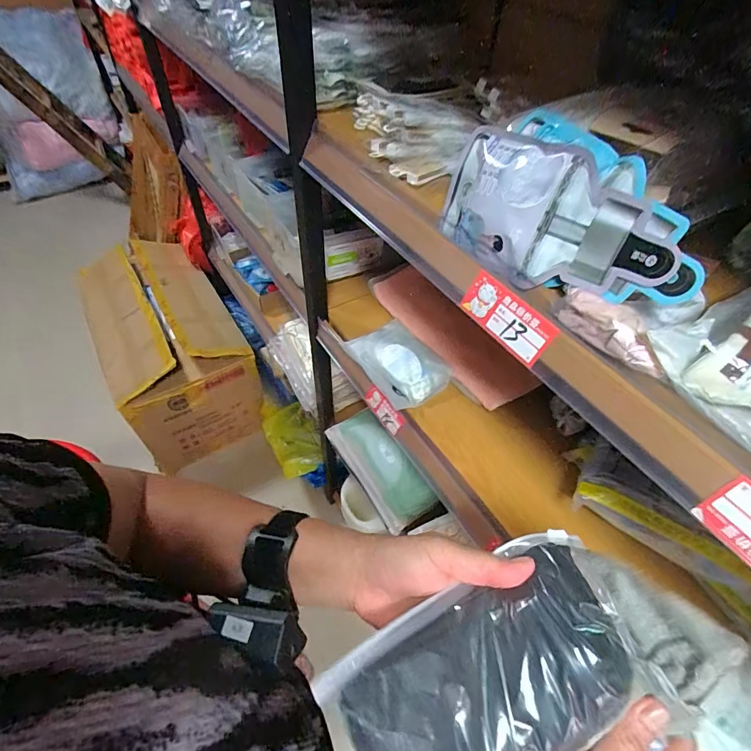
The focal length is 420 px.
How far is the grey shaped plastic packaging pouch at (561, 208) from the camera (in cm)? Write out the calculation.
Edges: (446, 196), (679, 252)
Physical span: about 19.0 cm
Span in pixels = sqrt((679 - 446)^2 + (252 - 196)^2) = 240 px
Depth = focal length * physical span / span in pixels = 420 * 19.0 / 240 = 33.2 cm
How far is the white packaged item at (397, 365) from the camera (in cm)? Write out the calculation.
Edges: (371, 332), (430, 398)
Physical span: about 14.6 cm
Span in pixels = sqrt((430 - 371)^2 + (398 - 332)^2) = 89 px
Depth = focal length * physical span / span in pixels = 420 * 14.6 / 89 = 68.9 cm
